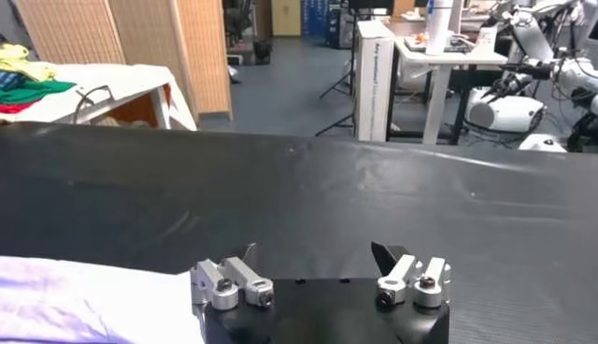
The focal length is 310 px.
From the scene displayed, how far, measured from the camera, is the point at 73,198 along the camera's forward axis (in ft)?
1.436

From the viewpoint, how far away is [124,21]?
2.064m

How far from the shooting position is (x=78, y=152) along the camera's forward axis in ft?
1.832

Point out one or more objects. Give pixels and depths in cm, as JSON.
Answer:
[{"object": "cloth", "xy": [84, 304], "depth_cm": 25.7}]

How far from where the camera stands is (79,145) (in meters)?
0.585

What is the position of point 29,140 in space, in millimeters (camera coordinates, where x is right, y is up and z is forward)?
(-548, 74, 615)

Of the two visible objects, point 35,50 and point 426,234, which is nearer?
point 426,234

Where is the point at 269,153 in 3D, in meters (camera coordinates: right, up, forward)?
(-0.054, 0.041, 0.530)

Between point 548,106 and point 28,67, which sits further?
point 548,106

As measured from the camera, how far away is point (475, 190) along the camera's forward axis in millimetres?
425

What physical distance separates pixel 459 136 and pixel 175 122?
207.3cm

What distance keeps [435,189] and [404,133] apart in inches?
80.77

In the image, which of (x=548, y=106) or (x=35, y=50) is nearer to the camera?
(x=35, y=50)

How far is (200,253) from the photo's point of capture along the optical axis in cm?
33.9

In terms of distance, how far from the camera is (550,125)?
253.5 cm

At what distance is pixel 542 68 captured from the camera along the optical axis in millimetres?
1221

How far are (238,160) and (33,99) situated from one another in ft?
2.209

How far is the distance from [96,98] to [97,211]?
639mm
